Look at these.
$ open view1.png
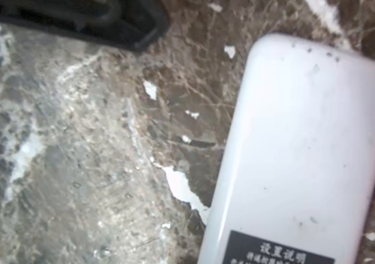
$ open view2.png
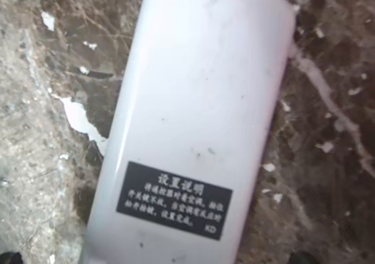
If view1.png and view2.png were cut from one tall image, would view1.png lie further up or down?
Up.
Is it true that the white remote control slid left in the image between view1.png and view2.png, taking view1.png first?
Yes.
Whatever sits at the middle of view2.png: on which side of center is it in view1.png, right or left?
Right.
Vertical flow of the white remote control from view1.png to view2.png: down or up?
Up.
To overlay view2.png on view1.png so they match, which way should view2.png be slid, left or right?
Right.
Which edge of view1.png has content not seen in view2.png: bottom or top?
Top.
